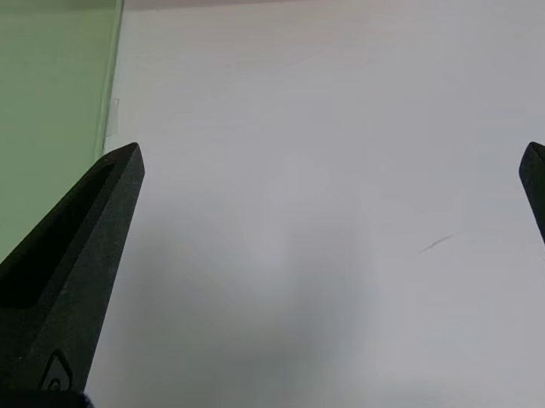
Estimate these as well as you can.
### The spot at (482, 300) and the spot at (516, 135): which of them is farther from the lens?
The spot at (516, 135).

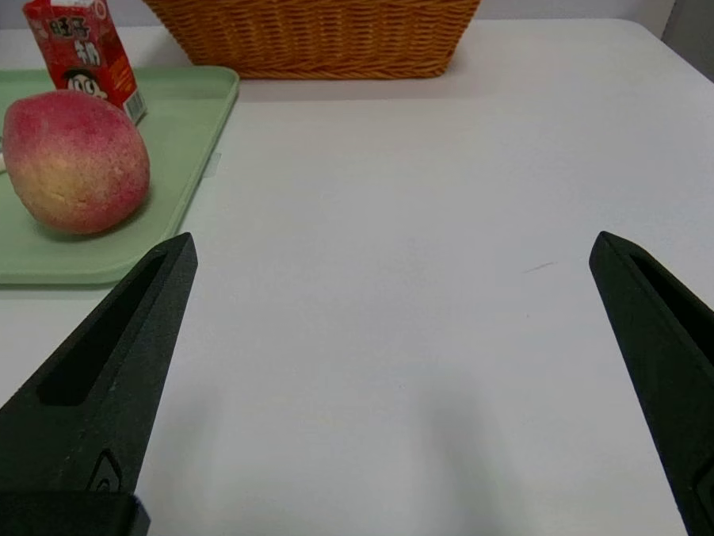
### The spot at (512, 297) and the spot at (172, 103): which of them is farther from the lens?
The spot at (172, 103).

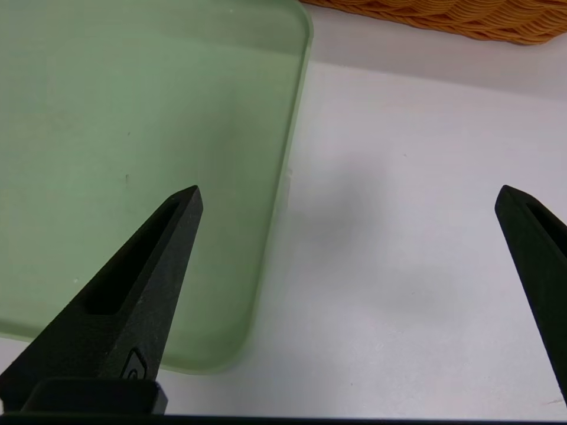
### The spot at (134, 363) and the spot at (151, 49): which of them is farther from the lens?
The spot at (151, 49).

